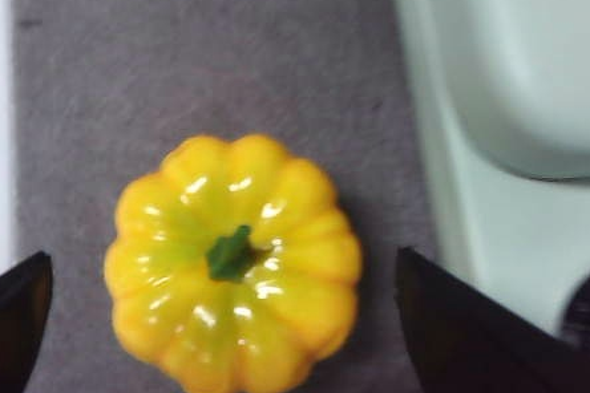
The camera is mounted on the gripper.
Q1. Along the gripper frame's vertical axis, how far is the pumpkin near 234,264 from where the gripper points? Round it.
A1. Down 2 centimetres.

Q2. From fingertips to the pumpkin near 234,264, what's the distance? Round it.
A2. 4 centimetres.

